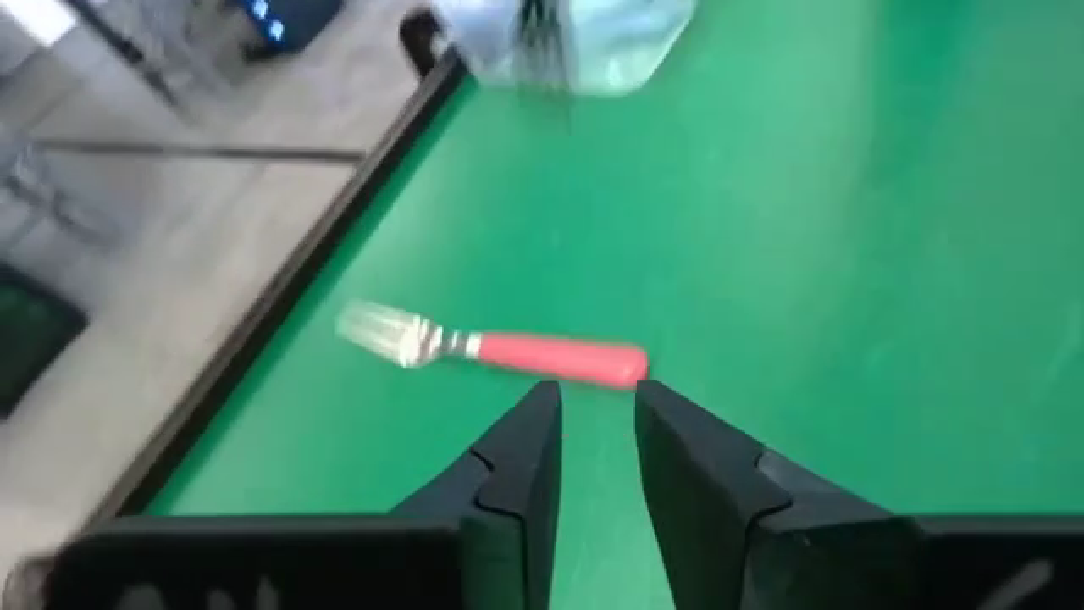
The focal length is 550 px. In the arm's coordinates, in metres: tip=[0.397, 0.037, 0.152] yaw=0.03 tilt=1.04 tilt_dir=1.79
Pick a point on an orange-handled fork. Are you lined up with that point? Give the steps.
Orange-handled fork: at (390, 331)
Spot straight below the gripper: (687, 576)
Error right in the picture ~ -0.168 m
Error up in the picture ~ 0.160 m
Picture right, in the arm's axes = (cos(yaw), sin(yaw)) = (cos(0.03), sin(0.03)) = (1.000, 0.030)
Picture up, in the arm's axes = (-sin(yaw), cos(yaw)) = (-0.030, 1.000)
Move = error right * picture right + error up * picture up = -0.168 * (1.000, 0.030) + 0.160 * (-0.030, 1.000) = (-0.173, 0.155) m
New position = tip + move = (0.397, 0.037) + (-0.173, 0.155) = (0.224, 0.192) m
Length of the move = sqrt((-0.173)**2 + 0.155**2) = 0.232 m
Lined up (within 0.02 m)? 0.232 >= 0.02, so no
